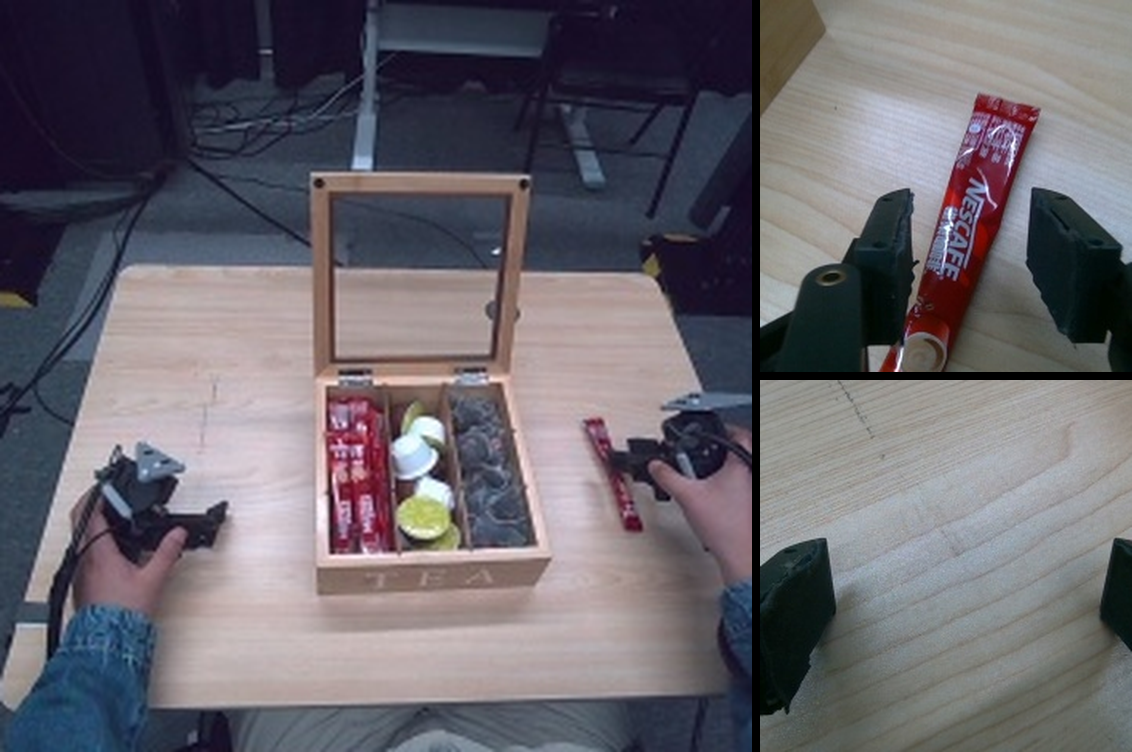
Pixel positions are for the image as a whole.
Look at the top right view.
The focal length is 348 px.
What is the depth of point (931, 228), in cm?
13.8
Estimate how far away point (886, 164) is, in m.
0.153
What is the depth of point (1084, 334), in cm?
7.4
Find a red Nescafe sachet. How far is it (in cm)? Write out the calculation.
Location: (971, 217)
Edge pixels: (933, 237), (986, 255)
Size in pixels = sqrt((986 - 933)^2 + (255 - 237)^2) = 56 px
Actual size: about 2.0 cm
Distance = focal length * actual size / size in pixels = 348 * 2.0 / 56 = 12.4 cm
